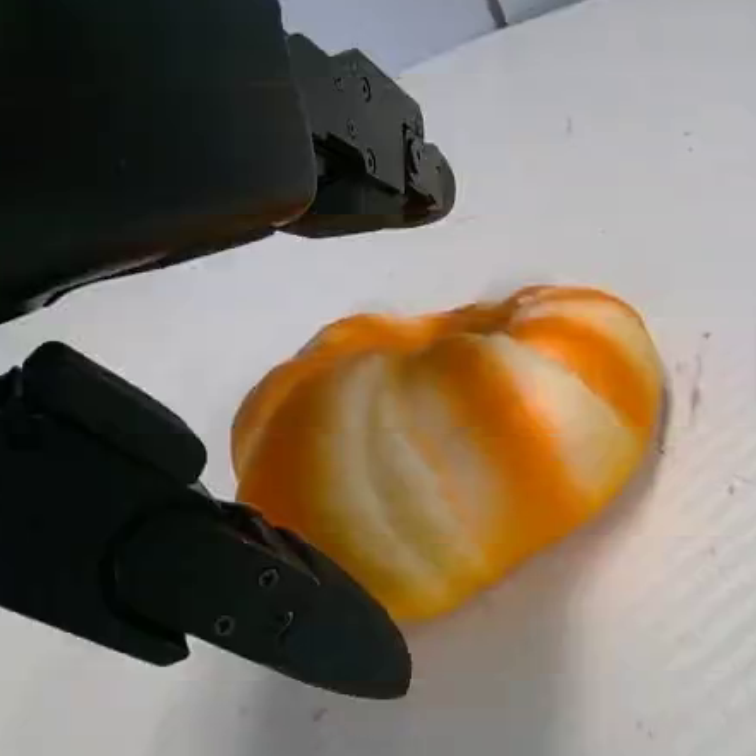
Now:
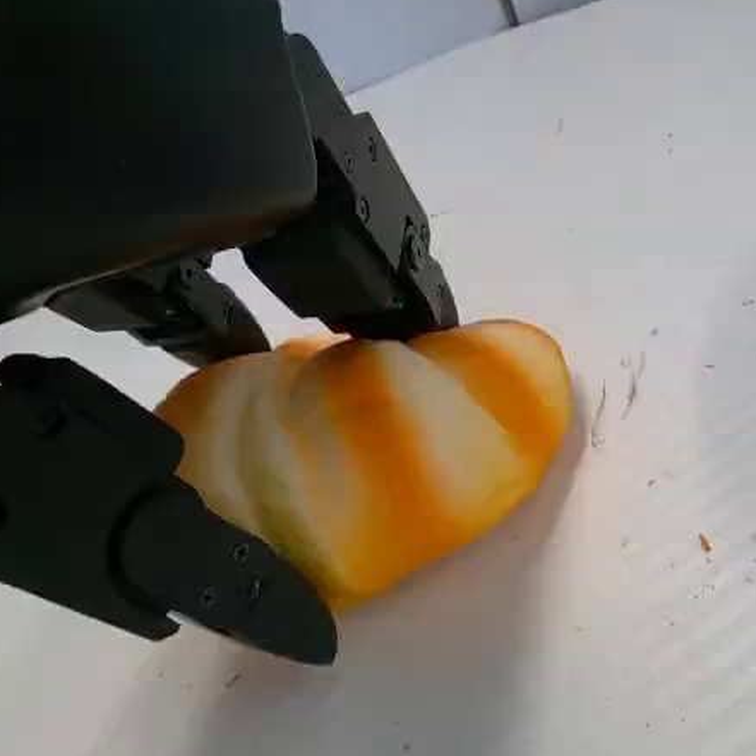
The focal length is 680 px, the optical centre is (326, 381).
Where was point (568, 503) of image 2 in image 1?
[646, 513]
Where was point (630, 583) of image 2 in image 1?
[726, 593]
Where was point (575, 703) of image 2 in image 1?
[690, 720]
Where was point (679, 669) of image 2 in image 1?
out of view
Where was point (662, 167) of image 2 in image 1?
[685, 166]
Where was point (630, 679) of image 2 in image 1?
[744, 692]
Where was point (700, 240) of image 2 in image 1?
[738, 240]
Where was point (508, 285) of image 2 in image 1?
hidden
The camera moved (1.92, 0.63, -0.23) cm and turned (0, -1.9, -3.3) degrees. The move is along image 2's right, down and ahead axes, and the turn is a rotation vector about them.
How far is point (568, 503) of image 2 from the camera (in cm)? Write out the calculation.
Match in image 1: (646, 513)
Lens distortion: small
With the camera's turn undone = (646, 513) rotated by (0, 1.9, 3.3) degrees = (666, 534)
Shift in x = 666 − 568 = 98 px
Pixels from centre = 666 − 326 = 340 px
Depth = (focal length × move right − pixels from centre × move ahead) ÷ shift = (680 × 1.92 − 340 × (-0.23)) ÷ 98 = (1305.6 − (-78.2)) ÷ 98 = 1383.8 ÷ 98 = 14.1 cm
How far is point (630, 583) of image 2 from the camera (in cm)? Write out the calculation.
Match in image 1: (726, 593)
Lens distortion: small
With the camera's turn undone = (726, 593) rotated by (0, 1.9, 3.3) degrees = (744, 621)
Shift in x = 744 − 630 = 114 px
Pixels from centre = 744 − 326 = 418 px
Depth = (focal length × move right − pixels from centre × move ahead) ÷ shift = (680 × 1.92 − 418 × (-0.23)) ÷ 114 = (1305.6 − (-96.14)) ÷ 114 = 1401.74 ÷ 114 = 12.3 cm
